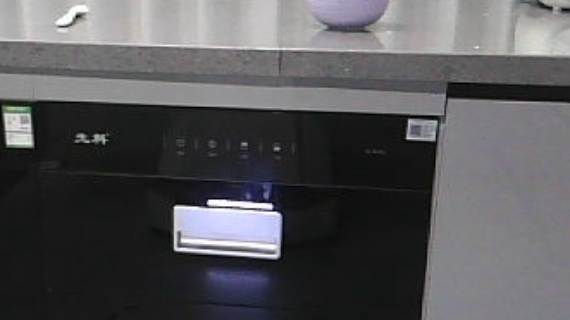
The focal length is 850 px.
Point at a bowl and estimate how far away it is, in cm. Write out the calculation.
Location: (343, 6)
Edges: (310, 7), (386, 7)
Span in the image = 386 - 310 = 76 px
Physical span ≈ 11.2 cm
Distance from the camera = focal length * physical span / span in the image = 850 * 11.2 / 76 = 125.3 cm
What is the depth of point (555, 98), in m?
1.118
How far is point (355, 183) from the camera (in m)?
1.211
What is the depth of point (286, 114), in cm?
119.6
